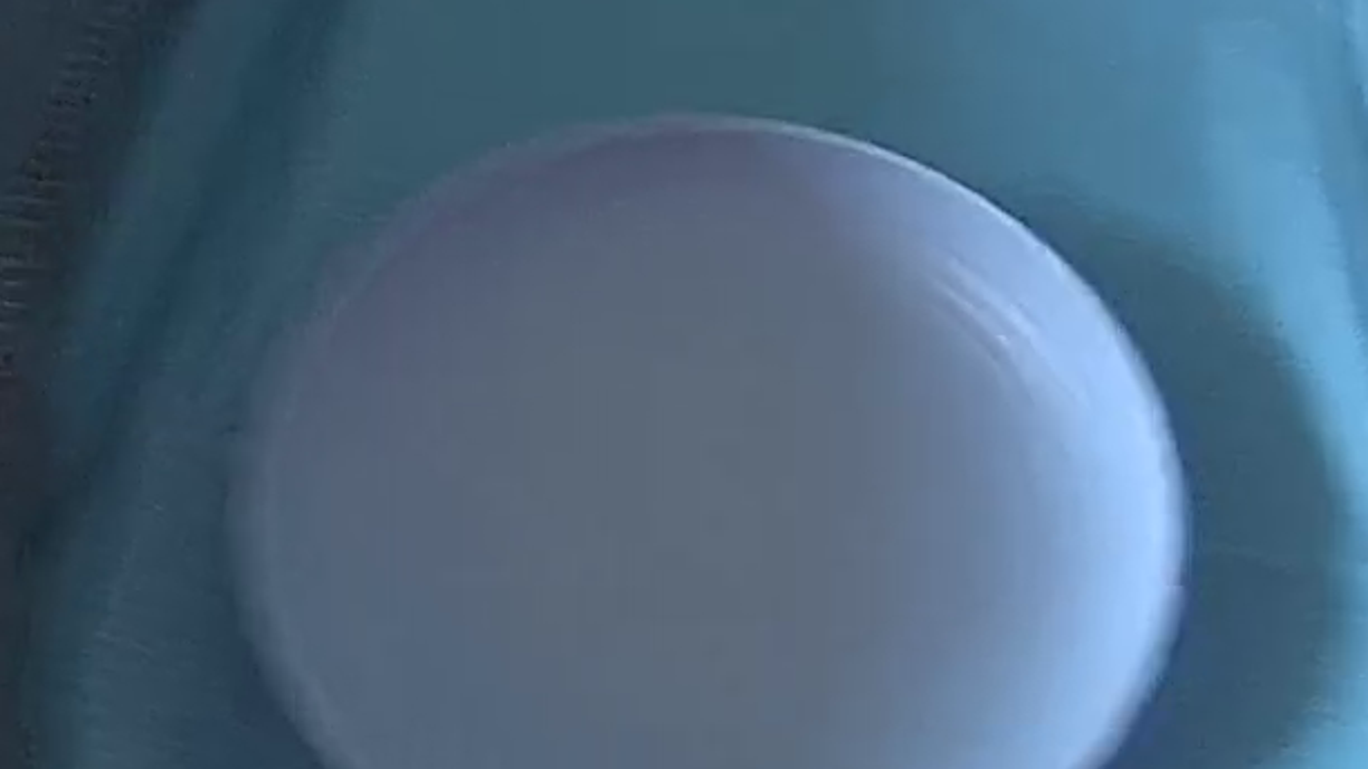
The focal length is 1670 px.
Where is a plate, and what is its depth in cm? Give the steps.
Pixel: (718, 553)
Endpoints: (229, 523), (1188, 523)
Size in the image = 1188 - 229 = 959 px
True size ~ 20.0 cm
Distance from the camera = focal length * true size / size in the image = 1670 * 20.0 / 959 = 34.8 cm
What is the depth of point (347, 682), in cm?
32.5
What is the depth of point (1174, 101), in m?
0.42
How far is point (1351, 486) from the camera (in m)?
0.36
